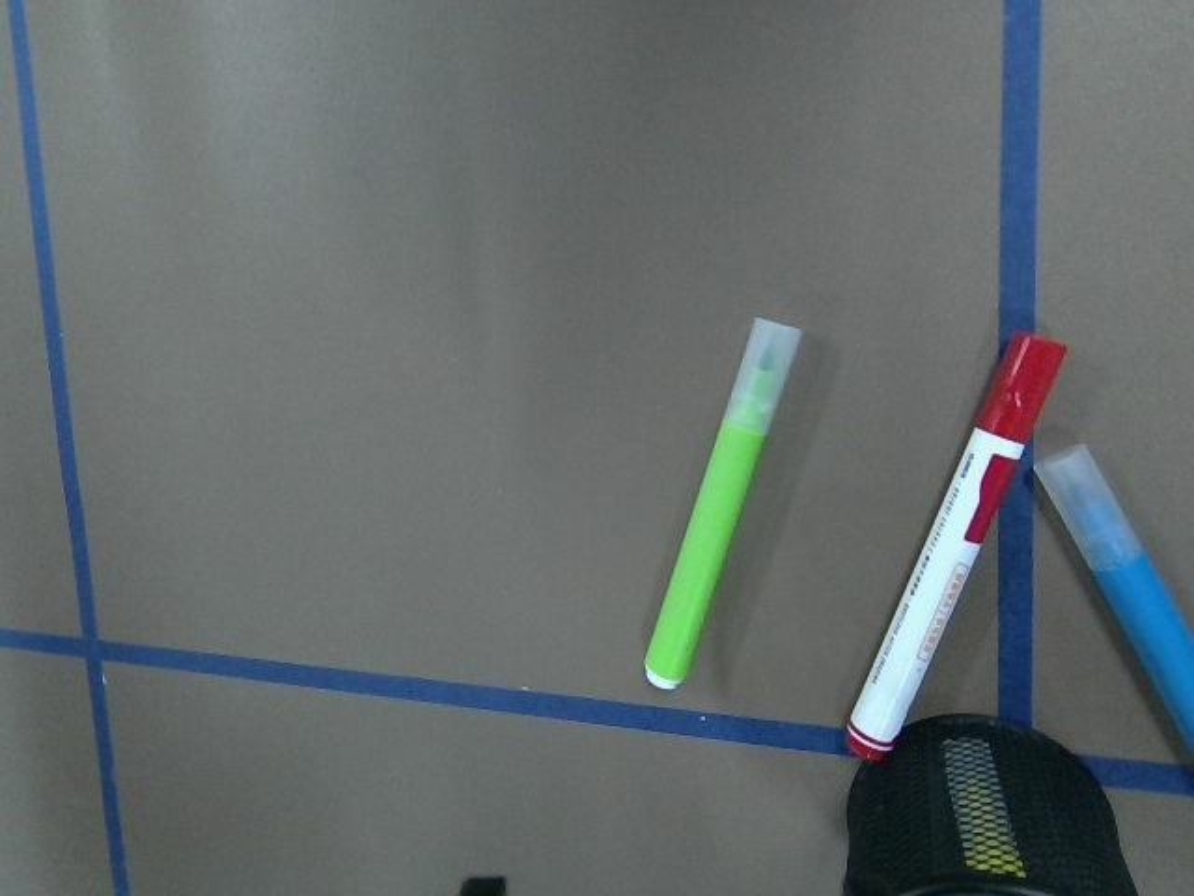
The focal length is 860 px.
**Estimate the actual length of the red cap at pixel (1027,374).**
3.0 cm

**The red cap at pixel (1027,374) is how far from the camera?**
25.2 cm

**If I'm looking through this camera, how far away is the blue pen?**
25.1 cm

